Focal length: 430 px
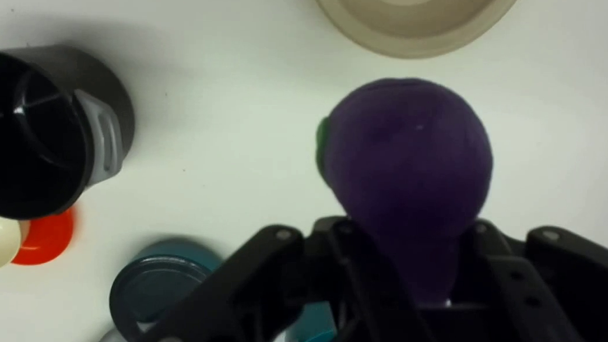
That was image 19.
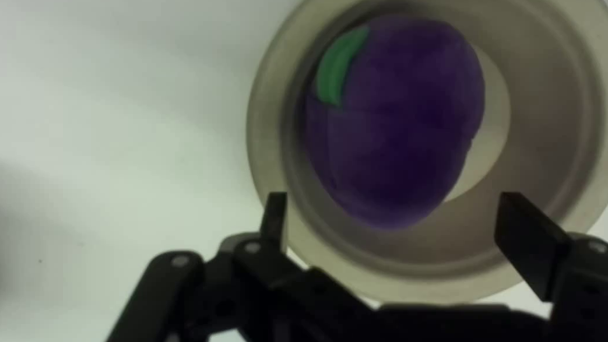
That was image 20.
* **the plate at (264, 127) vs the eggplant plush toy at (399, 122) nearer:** the eggplant plush toy
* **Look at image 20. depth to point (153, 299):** 4 inches
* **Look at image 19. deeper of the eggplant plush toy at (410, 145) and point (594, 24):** point (594, 24)
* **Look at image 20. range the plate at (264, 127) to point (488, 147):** 4 inches
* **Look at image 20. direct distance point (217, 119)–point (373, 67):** 4 inches
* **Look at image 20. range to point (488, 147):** 8 inches
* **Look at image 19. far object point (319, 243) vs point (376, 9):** point (376, 9)
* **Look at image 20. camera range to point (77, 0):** 8 inches
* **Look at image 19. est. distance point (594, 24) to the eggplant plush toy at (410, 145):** 12 inches
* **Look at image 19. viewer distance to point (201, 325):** 4 inches
